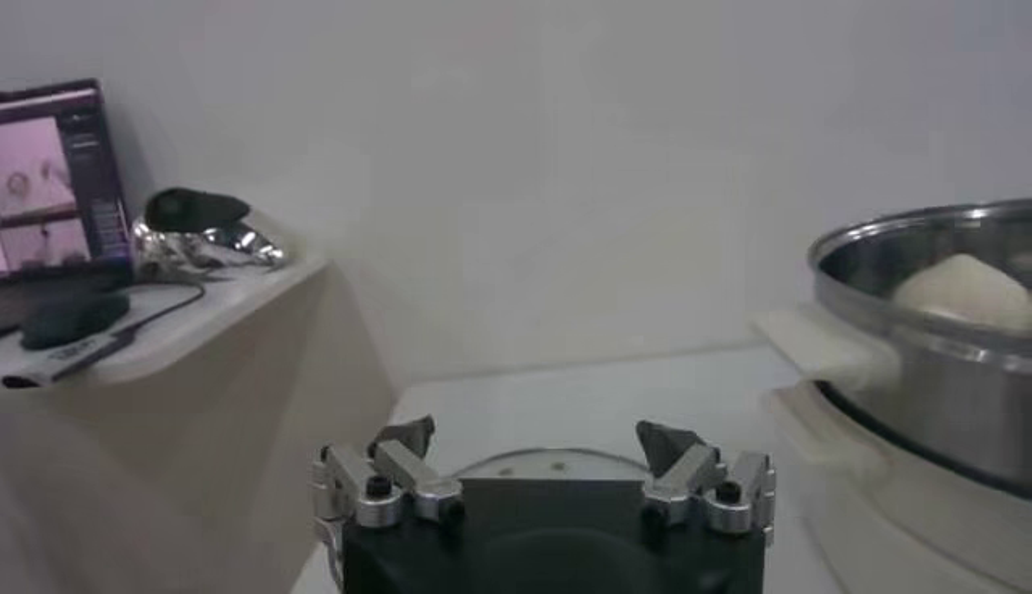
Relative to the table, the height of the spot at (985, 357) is 211 millimetres.
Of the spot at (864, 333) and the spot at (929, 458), the spot at (929, 458) is lower.
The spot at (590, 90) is 343 millimetres above the table.
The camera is 339 millimetres above the table.
